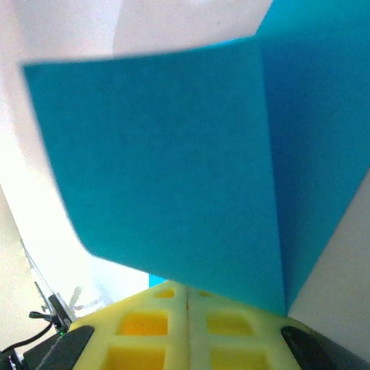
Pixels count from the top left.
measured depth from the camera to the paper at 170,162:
0.061 m
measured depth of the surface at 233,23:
0.053 m
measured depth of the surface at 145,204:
0.067 m
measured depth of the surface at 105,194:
0.070 m
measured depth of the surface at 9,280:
0.648 m
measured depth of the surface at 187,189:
0.062 m
